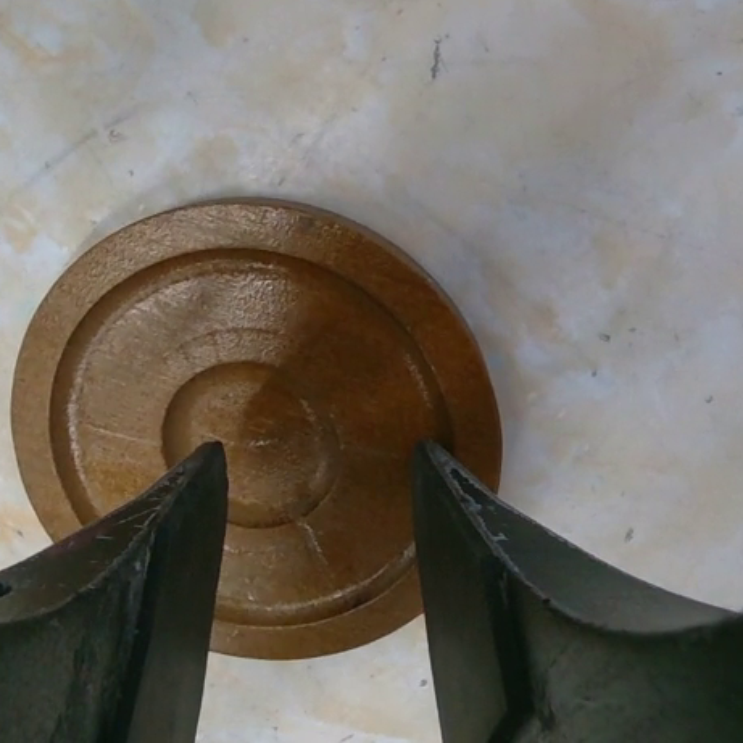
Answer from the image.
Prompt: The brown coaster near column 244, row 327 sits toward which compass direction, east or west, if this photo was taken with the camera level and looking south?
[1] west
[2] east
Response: 2

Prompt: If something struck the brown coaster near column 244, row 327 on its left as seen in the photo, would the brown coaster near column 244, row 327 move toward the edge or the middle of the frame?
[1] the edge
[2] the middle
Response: 2

